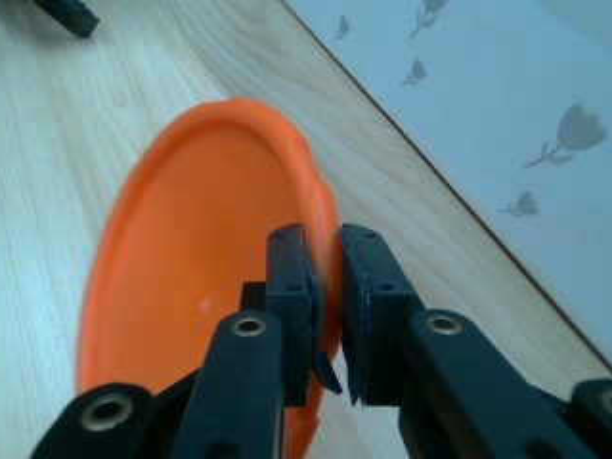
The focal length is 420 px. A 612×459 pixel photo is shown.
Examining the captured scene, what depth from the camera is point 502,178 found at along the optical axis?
8.32 inches

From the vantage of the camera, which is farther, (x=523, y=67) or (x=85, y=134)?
(x=85, y=134)

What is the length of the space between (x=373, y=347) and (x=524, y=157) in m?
0.158

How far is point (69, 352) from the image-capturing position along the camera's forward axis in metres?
0.188

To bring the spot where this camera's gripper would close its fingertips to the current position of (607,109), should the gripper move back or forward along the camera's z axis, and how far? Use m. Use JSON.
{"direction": "forward", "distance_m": 0.045}

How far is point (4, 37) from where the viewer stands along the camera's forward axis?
0.312 meters

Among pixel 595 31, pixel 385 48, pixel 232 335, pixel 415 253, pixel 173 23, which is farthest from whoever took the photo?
pixel 173 23

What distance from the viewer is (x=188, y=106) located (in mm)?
279

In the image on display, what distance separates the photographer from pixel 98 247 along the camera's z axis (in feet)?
0.655

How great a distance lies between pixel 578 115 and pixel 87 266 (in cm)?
23.5

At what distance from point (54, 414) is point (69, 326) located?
3.9 cm

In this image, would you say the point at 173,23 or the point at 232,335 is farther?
the point at 173,23

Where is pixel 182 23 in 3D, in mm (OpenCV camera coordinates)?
(-100, -166, 330)

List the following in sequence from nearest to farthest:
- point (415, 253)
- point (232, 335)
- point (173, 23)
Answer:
point (232, 335)
point (415, 253)
point (173, 23)

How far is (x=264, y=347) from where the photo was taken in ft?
0.212

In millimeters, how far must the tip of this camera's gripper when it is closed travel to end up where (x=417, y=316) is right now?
44

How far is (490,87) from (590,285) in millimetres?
101

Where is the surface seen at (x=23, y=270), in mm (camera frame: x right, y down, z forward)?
(-146, 21, 208)

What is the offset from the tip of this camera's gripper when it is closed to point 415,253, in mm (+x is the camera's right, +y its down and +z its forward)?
(56, 7, 116)

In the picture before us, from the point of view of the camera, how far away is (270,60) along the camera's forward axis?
1.020ft

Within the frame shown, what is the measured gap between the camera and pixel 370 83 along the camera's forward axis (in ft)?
0.923

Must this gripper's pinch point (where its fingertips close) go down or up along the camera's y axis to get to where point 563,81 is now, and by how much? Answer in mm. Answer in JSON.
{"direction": "up", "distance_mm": 65}

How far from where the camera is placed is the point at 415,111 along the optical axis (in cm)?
25.1

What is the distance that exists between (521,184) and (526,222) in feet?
0.064

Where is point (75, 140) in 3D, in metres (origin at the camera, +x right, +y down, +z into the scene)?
(-0.147, -0.057, 0.258)

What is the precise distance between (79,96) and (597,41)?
291mm
